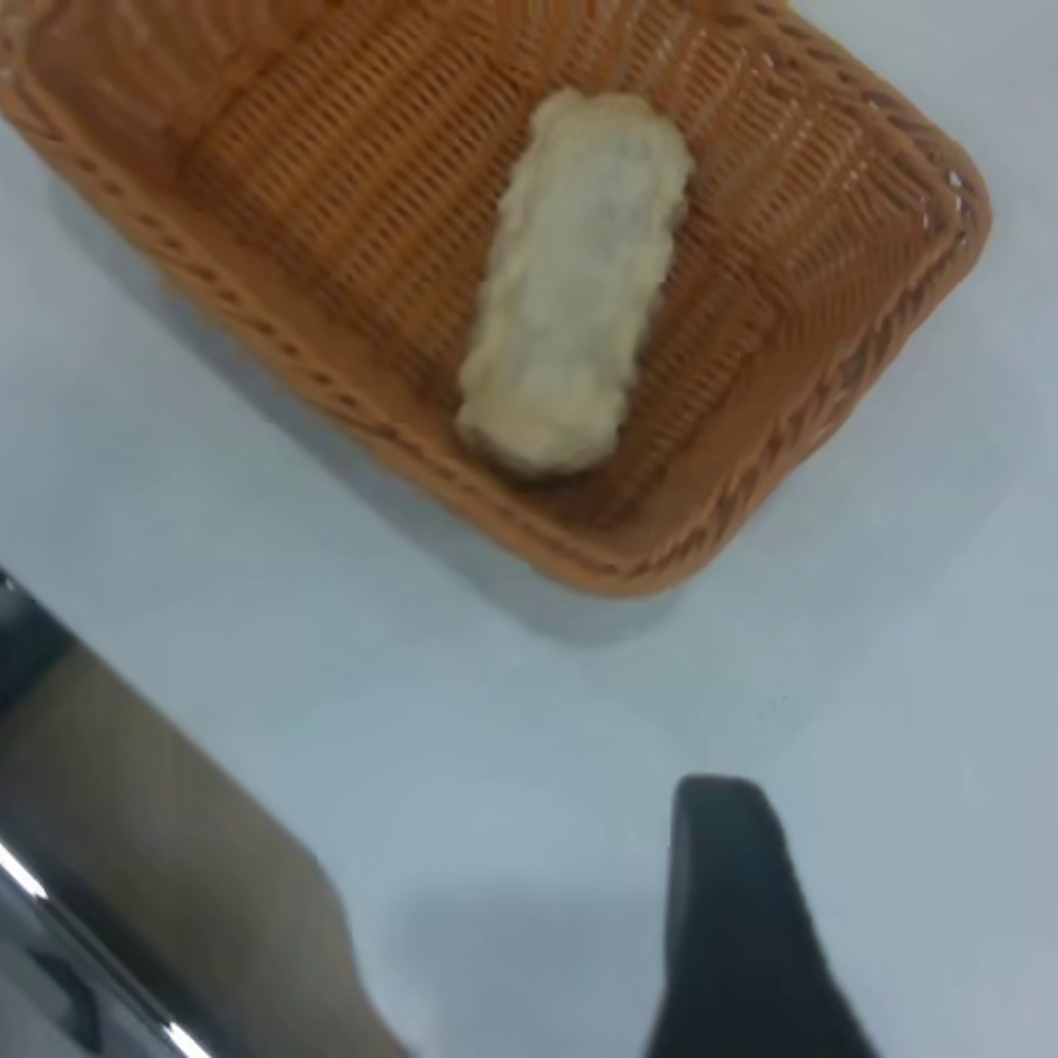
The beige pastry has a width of 2.3 in.
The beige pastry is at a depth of 17.9 in.
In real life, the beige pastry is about 5.5 in long.
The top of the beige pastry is 2.3 in above the table.
